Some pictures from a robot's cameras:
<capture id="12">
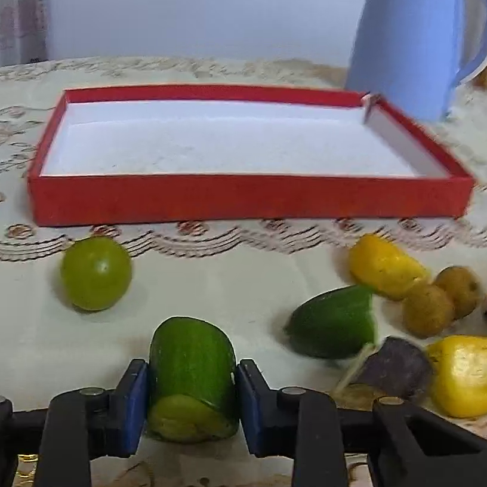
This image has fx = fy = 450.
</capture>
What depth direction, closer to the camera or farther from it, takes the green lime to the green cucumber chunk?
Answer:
closer
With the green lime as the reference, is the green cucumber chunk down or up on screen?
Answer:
down
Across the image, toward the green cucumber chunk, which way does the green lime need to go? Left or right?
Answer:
right
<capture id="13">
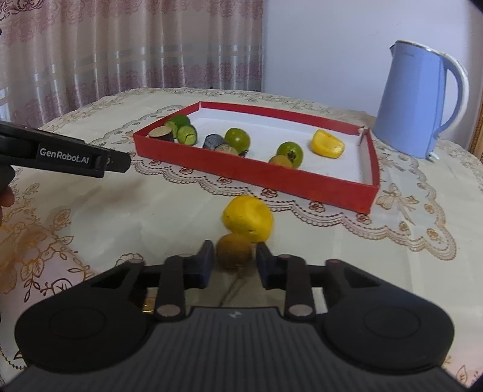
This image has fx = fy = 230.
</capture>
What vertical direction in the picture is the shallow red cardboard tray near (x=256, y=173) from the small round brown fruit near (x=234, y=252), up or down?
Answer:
up
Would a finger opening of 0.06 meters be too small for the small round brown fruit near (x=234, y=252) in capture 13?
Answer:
no
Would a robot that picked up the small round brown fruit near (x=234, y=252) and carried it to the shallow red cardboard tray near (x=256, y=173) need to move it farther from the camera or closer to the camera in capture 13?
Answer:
farther
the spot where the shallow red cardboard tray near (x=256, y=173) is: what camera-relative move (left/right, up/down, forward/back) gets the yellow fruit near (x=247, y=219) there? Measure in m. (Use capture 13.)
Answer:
0.013 right; 0.040 up; 0.059 forward
